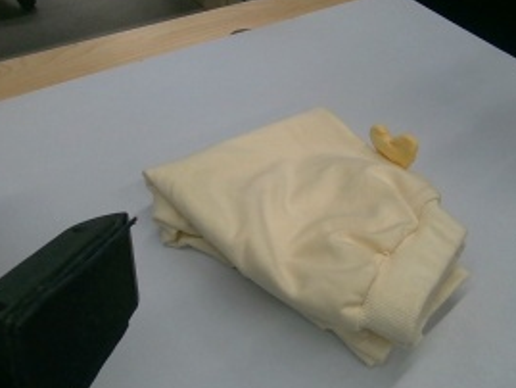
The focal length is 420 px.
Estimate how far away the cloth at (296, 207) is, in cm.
28.1
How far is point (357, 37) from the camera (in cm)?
50.6
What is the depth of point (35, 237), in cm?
27.6
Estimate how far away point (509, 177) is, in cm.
37.3
